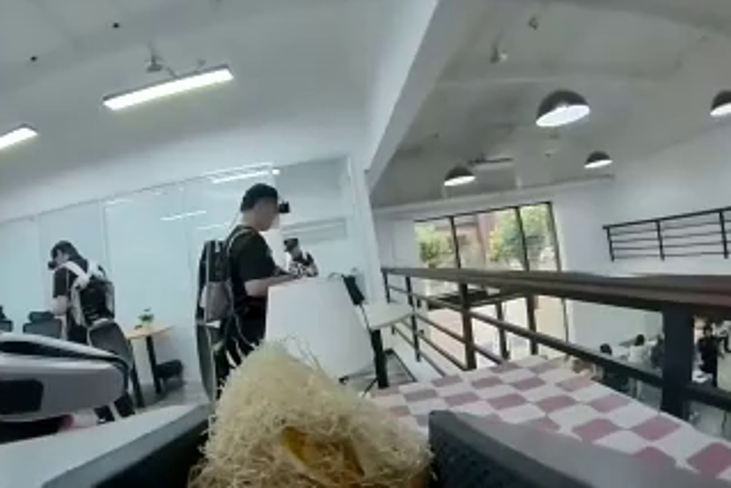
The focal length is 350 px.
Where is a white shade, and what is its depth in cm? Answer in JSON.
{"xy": [317, 321], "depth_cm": 58.9}
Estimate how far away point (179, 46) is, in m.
3.171
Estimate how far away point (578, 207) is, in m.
6.537
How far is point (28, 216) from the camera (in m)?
3.884
